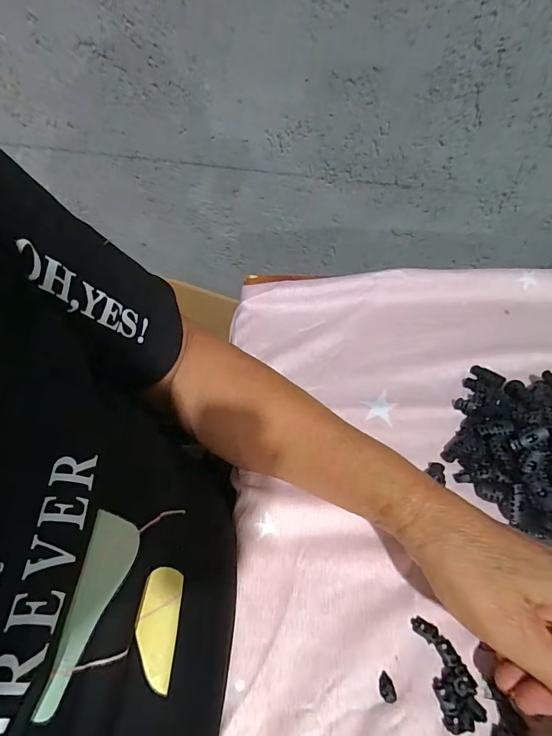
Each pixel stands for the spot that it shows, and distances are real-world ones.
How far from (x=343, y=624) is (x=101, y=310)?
0.25m

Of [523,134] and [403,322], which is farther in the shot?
[523,134]

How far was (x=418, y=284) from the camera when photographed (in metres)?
0.47

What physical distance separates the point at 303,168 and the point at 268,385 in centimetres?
56.0

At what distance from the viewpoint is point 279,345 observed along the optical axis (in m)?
0.42

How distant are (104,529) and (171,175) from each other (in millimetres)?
734

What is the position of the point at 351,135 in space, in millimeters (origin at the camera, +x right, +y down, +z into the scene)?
(119, -380, 691)

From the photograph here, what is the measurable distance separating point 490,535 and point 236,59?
2.275 ft

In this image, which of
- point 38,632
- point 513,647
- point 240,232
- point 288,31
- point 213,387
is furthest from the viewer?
point 240,232

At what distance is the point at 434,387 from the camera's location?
0.40m

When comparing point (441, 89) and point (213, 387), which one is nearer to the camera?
point (213, 387)

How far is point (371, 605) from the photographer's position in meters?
0.28

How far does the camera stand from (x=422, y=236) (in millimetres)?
816

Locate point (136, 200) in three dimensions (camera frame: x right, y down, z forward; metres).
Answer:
(-0.286, -0.336, 0.815)

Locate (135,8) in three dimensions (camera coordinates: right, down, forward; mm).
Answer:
(-200, -503, 575)

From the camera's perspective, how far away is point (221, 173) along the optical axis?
753 mm

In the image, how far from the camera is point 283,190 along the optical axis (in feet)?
2.52

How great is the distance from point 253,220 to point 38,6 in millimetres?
445

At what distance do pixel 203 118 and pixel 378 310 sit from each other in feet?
1.55

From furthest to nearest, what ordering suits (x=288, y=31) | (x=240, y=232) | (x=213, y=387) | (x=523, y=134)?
(x=240, y=232) > (x=523, y=134) > (x=288, y=31) > (x=213, y=387)

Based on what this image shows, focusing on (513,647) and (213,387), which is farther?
(213,387)

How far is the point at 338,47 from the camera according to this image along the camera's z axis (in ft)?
1.98

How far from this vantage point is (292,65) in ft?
2.02
